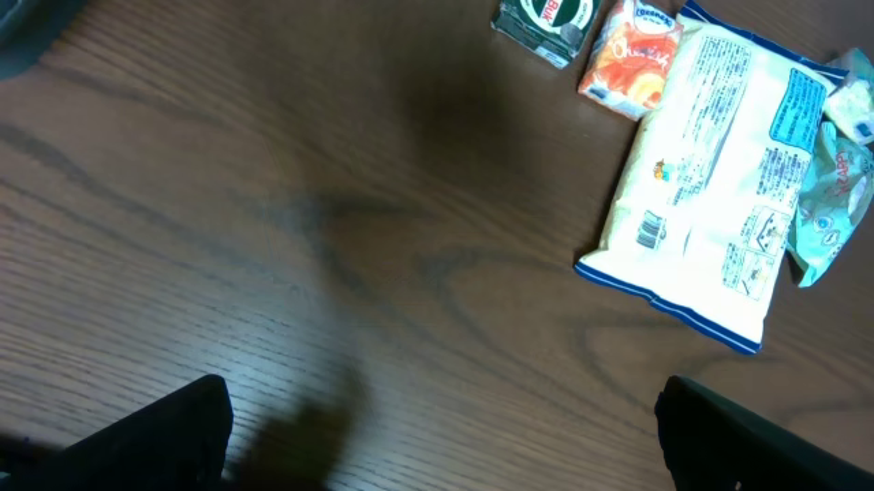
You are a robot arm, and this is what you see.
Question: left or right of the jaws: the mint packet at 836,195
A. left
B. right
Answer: B

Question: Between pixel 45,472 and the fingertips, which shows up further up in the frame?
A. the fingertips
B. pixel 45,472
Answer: A

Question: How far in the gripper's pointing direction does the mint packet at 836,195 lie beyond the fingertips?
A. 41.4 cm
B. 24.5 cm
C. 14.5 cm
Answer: B

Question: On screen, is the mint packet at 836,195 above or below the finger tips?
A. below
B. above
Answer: B

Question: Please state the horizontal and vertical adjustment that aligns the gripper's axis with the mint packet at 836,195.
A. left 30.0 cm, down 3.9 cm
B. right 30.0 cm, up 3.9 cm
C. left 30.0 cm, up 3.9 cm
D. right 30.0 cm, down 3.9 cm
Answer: D

